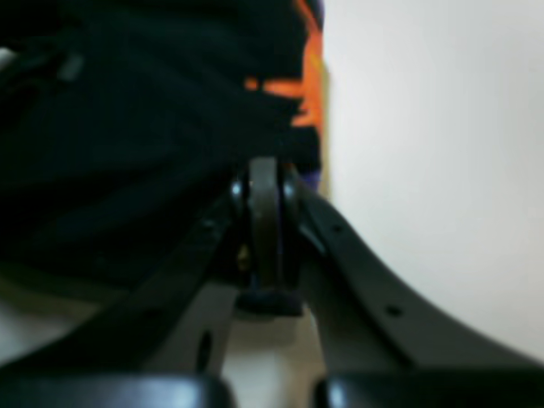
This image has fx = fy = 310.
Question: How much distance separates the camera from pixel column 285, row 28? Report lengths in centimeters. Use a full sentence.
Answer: In this image, the depth of pixel column 285, row 28 is roughly 16.0 centimeters.

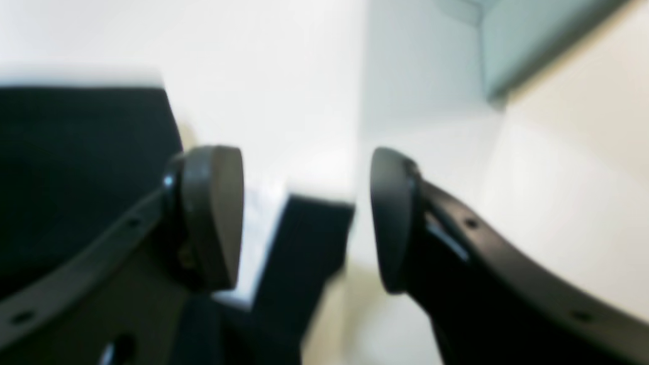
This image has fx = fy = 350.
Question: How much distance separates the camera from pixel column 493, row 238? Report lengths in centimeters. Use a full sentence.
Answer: In this image, the depth of pixel column 493, row 238 is roughly 7.4 centimeters.

